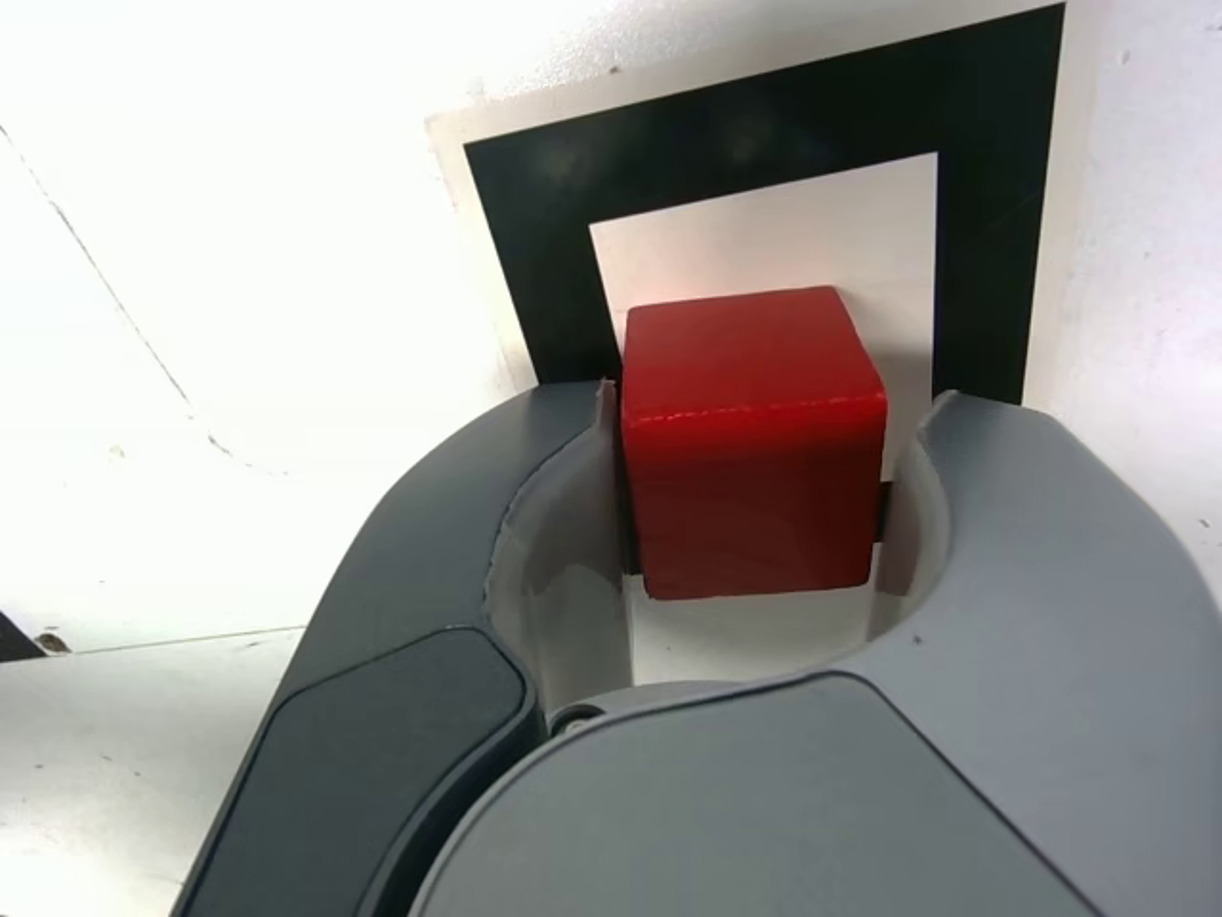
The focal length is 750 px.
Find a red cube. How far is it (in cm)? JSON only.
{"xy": [753, 392], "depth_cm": 11.2}
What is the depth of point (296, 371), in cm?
15.8
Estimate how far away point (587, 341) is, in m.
0.150
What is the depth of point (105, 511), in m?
0.183
